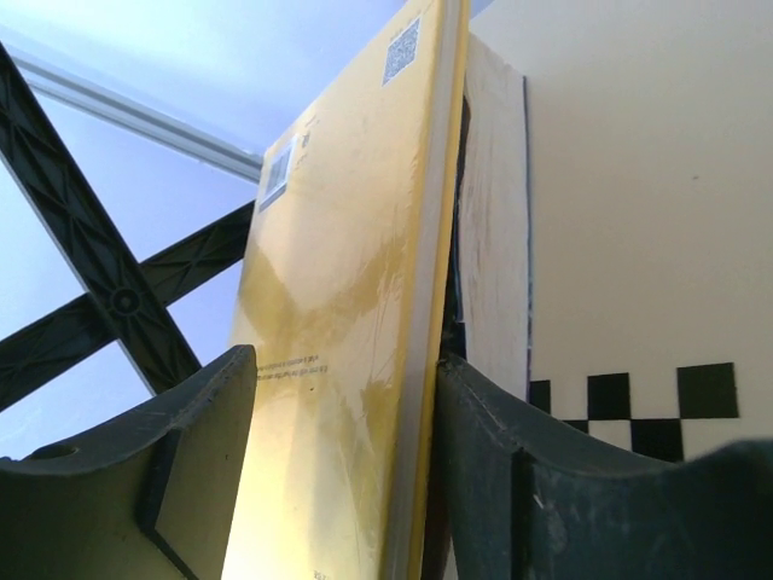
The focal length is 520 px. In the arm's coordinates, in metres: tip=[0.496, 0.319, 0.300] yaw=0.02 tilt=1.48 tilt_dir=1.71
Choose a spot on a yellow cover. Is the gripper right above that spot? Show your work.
Yellow cover: pixel (326, 307)
Where the gripper would land: (340, 359)
Gap right in the image ≈ -0.003 m
Gap up in the image ≈ 0.017 m
Image right, in the arm's axes = (cos(yaw), sin(yaw)) = (cos(0.02), sin(0.02)) = (1.000, 0.020)
Image up, in the arm's axes = (-sin(yaw), cos(yaw)) = (-0.020, 1.000)
Move = gap right × image right + gap up × image up = -0.003 × (1.000, 0.020) + 0.017 × (-0.020, 1.000) = (-0.003, 0.017) m
New position = tip + move = (0.496, 0.319) + (-0.003, 0.017) = (0.493, 0.336) m
Length of the move = √((-0.003)² + 0.017²) = 0.017 m
Lined up (within 0.02 m)? 0.017 < 0.02, so yes
